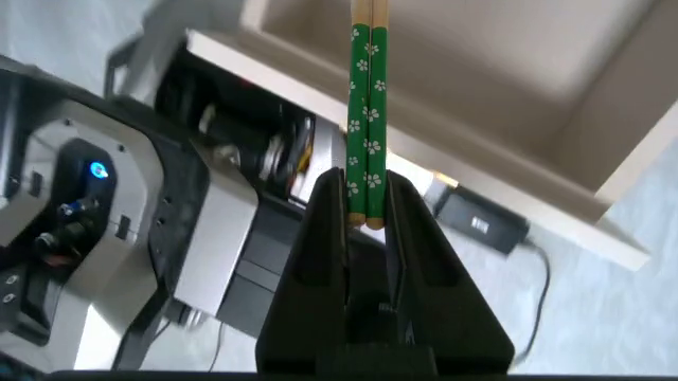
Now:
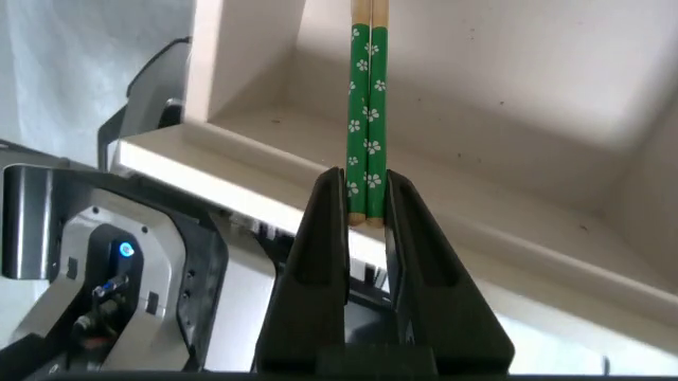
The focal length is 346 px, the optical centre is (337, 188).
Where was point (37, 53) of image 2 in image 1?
out of view
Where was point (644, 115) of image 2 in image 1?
[586, 75]
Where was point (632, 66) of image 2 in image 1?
[583, 35]
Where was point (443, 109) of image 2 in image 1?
[435, 55]
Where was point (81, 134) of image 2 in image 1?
[75, 62]
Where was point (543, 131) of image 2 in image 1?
[512, 82]
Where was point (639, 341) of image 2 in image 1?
[552, 207]
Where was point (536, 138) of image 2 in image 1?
[505, 87]
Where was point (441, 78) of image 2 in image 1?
[437, 29]
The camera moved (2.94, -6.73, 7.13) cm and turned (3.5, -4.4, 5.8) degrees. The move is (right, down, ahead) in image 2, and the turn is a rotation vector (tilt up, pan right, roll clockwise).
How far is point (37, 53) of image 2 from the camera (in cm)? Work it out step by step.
In image 1: out of view, so can't triangulate
Estimated depth ≈ 85.3 cm
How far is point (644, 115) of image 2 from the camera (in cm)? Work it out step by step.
In image 1: (586, 75)
Lens distortion: small
With the camera's turn undone = (586, 75) rotated by (-3.5, 4.4, -5.8) degrees = (610, 65)
Parallax in y = 65 - 115 = -50 px
Pixels from centre = 65 - 188 = -123 px
Depth = (focal length * move down - pixels from centre * move ahead) / parallax = (346 * (-6.73) - (-123) * 7.13) / (-50) = (-2328.58 - (-876.99)) / (-50) = -1451.59 / (-50) = 29.0 cm
